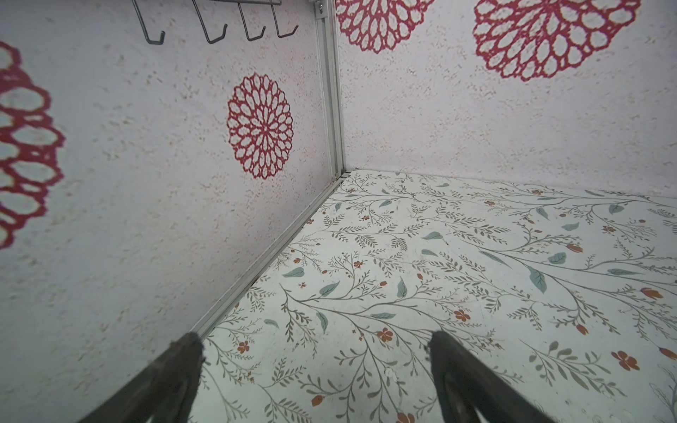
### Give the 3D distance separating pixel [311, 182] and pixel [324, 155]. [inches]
About 3.4 in

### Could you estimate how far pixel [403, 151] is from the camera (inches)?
About 23.2 in

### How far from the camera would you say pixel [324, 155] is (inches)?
About 25.2 in

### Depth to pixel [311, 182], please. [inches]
About 23.8 in

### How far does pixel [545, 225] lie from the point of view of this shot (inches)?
About 14.2 in

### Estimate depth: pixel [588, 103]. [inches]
About 15.7 in

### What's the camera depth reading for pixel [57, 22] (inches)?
About 8.0 in

